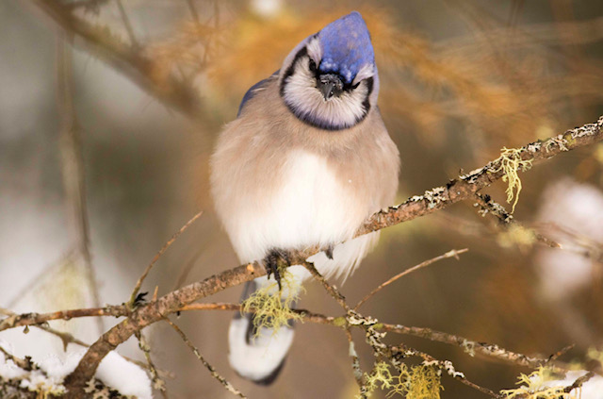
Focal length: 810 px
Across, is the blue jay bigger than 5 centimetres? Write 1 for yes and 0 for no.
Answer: 1
